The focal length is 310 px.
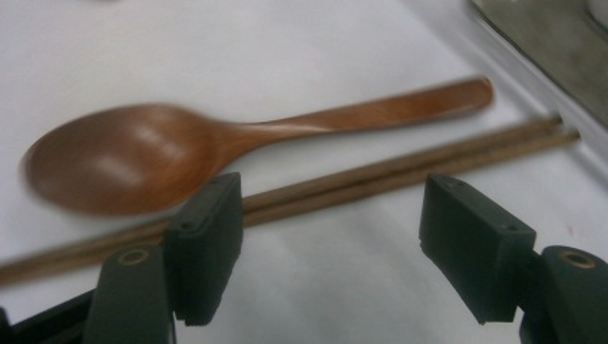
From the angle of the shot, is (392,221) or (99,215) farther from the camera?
(392,221)

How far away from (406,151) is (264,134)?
0.062 metres

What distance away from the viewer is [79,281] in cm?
11.9

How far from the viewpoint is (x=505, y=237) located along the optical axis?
0.063 meters

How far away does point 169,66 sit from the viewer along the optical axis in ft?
0.432

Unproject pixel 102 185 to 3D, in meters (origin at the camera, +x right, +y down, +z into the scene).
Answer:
(-0.069, 0.005, 0.106)

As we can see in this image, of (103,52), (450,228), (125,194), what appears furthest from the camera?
(103,52)

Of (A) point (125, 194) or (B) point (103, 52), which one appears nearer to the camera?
(A) point (125, 194)

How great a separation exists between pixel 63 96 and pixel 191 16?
6.2 cm

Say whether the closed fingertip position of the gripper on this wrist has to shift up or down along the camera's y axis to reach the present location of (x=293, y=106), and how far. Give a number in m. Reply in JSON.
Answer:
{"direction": "up", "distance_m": 0.035}

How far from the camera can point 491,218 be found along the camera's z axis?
0.068m

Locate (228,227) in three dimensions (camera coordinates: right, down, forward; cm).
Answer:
(-2.0, 1.4, 8.1)

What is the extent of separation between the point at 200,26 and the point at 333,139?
76 millimetres

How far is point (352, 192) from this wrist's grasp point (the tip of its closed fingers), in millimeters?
18

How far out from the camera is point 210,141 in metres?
0.116

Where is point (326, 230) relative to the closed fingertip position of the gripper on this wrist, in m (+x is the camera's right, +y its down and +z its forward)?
(0.000, 0.017, 0.016)

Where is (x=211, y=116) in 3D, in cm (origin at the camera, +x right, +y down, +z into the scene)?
(-3.9, -2.3, 13.1)

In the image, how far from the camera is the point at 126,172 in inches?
4.25

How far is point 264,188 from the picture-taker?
0.129 metres

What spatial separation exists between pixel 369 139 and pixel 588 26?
90mm

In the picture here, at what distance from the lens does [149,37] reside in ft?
0.435

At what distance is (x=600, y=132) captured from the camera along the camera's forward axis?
14.3cm

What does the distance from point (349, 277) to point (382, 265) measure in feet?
0.048

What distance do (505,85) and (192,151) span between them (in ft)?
0.462

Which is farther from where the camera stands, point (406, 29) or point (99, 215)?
point (406, 29)

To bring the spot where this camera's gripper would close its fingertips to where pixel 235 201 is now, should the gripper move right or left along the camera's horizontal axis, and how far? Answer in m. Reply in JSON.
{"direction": "left", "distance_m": 0.028}

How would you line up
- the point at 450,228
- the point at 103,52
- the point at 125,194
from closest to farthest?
the point at 450,228 < the point at 125,194 < the point at 103,52
